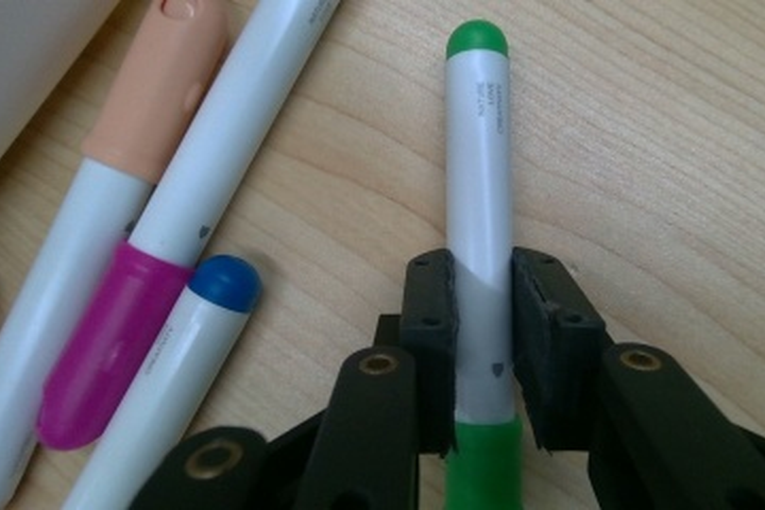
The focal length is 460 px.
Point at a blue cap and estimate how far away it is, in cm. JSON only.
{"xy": [224, 281], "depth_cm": 10.0}
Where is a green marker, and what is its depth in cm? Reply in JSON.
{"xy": [483, 462], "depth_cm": 8.1}
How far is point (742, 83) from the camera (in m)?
0.113
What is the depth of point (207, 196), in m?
0.103
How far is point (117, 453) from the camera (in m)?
0.097
